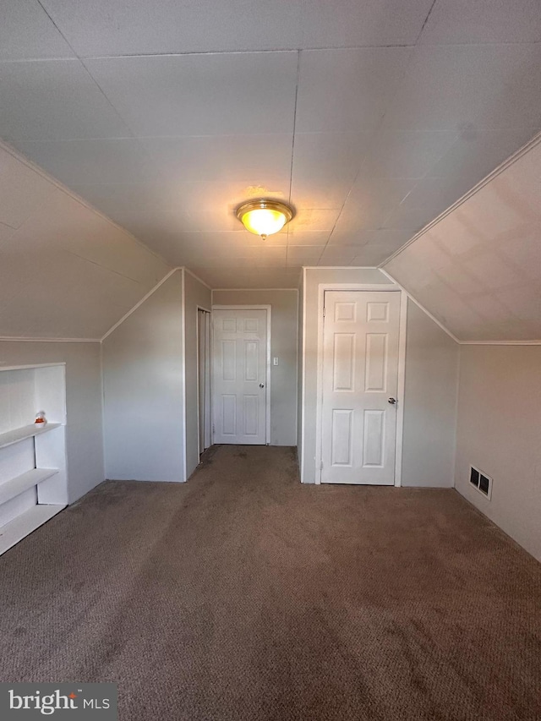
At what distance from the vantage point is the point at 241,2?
0.74 metres

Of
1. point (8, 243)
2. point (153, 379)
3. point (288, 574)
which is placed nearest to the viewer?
point (8, 243)

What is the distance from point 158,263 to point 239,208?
53.6 inches

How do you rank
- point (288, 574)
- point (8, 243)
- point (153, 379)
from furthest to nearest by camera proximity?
point (153, 379)
point (288, 574)
point (8, 243)

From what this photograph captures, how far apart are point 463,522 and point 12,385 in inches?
157

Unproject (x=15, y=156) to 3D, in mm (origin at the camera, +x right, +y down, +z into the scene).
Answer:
(-1064, -851, 1265)

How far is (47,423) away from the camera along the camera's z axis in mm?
2729

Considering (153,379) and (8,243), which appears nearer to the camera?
(8,243)

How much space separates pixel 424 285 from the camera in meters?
2.67

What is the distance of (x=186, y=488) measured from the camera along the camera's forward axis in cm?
316

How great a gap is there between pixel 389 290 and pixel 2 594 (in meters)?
3.75

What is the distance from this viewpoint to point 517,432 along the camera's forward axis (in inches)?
92.6

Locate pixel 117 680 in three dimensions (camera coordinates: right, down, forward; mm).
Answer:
(-675, 1405, 1332)

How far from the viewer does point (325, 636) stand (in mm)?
1547

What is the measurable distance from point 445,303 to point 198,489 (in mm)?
2964

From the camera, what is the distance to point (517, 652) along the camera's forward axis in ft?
4.87

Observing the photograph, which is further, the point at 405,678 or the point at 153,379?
the point at 153,379

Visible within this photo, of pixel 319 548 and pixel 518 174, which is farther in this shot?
pixel 319 548

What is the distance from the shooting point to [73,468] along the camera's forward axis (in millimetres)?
2891

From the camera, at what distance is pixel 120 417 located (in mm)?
3295

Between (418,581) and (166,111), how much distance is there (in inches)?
110

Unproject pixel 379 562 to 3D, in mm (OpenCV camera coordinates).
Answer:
(763, 1409, 2111)

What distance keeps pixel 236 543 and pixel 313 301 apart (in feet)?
7.58
